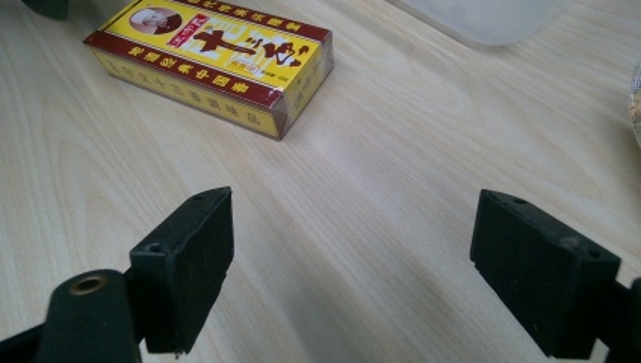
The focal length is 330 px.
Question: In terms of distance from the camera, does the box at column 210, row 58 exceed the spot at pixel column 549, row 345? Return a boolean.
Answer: true

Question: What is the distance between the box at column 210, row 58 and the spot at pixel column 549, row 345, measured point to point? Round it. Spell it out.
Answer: seven inches

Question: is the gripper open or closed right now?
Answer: The gripper is open.

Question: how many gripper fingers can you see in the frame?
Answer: There are two gripper fingers visible.

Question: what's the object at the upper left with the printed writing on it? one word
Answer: Box

